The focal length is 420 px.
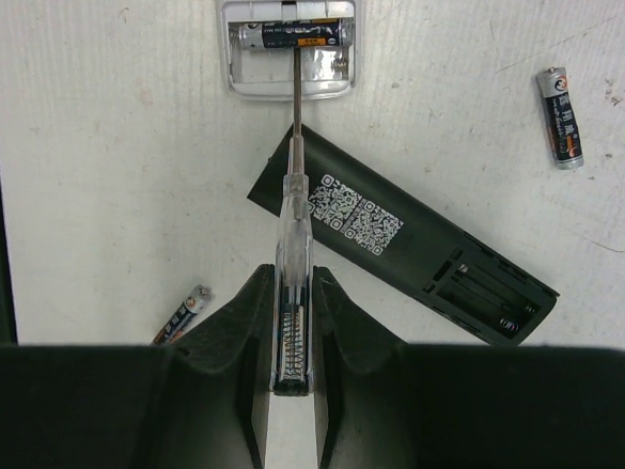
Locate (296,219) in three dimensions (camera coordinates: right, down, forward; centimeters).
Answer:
(-0.5, -0.5, 13.9)

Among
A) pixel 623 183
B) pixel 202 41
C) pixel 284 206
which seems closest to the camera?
pixel 284 206

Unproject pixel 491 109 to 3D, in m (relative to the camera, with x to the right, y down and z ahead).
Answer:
(0.077, -0.054, 0.180)

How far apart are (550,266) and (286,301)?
0.14 meters

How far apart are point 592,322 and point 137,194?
0.23 m

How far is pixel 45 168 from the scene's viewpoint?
0.615 feet

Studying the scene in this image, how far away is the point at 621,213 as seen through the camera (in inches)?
7.75

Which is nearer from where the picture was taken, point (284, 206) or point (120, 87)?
point (284, 206)

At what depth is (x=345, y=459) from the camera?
6.8cm

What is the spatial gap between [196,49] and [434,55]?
9.9cm

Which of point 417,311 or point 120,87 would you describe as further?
point 417,311

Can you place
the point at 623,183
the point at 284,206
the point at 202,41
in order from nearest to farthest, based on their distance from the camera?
the point at 284,206 → the point at 202,41 → the point at 623,183

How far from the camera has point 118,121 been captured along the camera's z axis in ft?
0.59

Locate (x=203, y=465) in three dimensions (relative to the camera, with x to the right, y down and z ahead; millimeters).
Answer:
(-13, 28, 51)

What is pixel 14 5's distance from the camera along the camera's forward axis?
164mm

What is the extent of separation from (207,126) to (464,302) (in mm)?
142

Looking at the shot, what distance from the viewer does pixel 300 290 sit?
130mm

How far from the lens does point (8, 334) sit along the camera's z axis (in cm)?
21.8

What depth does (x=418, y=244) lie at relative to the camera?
0.611 feet

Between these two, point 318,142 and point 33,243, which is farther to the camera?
point 33,243

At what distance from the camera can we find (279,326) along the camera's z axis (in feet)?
0.40

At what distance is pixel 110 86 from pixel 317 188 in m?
0.10

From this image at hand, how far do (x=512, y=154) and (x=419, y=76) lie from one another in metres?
0.06
